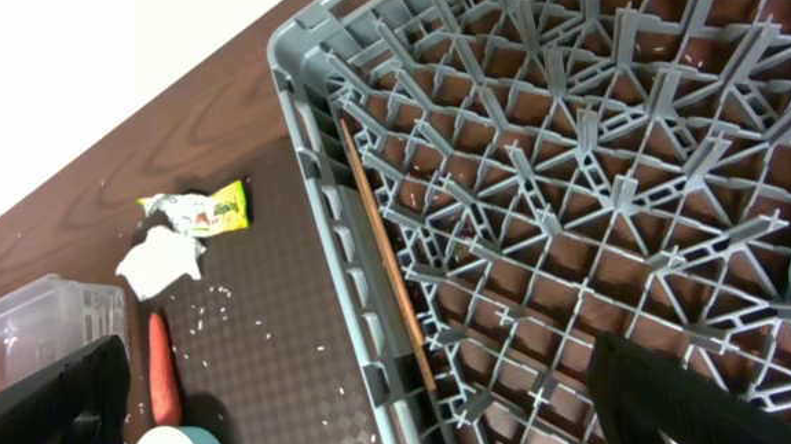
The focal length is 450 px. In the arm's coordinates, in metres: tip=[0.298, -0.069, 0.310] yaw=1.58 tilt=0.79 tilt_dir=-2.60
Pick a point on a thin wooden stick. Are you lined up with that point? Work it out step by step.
Thin wooden stick: pixel (388, 257)
Going straight down, the gripper lands at: (536, 328)
Offset right in the image ≈ -0.121 m
Offset up in the image ≈ 0.061 m
Image right, in the arm's axes = (cos(yaw), sin(yaw)) = (cos(1.58), sin(1.58)) = (-0.009, 1.000)
Image up, in the arm's axes = (-sin(yaw), cos(yaw)) = (-1.000, -0.009)
Move = offset right * image right + offset up * image up = -0.121 * (-0.009, 1.000) + 0.061 * (-1.000, -0.009) = (-0.060, -0.122) m
New position = tip + move = (0.298, -0.069) + (-0.060, -0.122) = (0.238, -0.191) m
Distance to move = sqrt((-0.060)^2 + (-0.122)^2) = 0.136 m
Lined up (within 0.02 m)? 0.136 >= 0.02, so no
